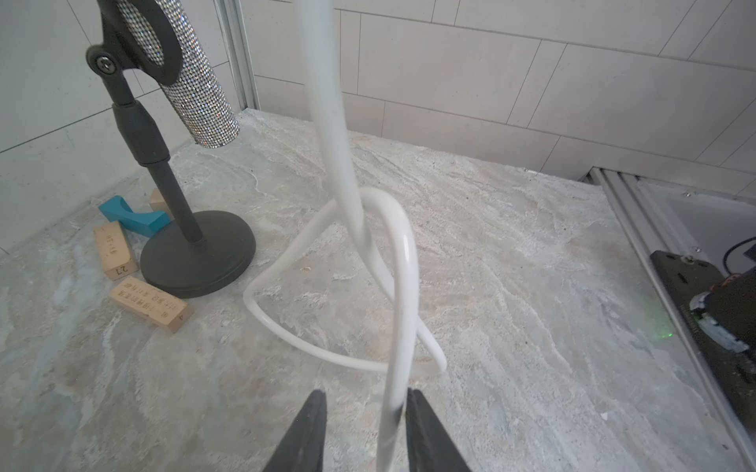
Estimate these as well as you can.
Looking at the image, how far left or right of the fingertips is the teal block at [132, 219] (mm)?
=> 265 mm left
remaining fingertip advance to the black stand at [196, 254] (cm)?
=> roughly 18.6 cm
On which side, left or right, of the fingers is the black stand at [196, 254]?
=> left
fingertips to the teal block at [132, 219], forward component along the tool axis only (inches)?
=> roughly 8.6 in
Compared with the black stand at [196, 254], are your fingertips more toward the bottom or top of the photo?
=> bottom
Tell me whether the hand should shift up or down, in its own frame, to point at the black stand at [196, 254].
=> down
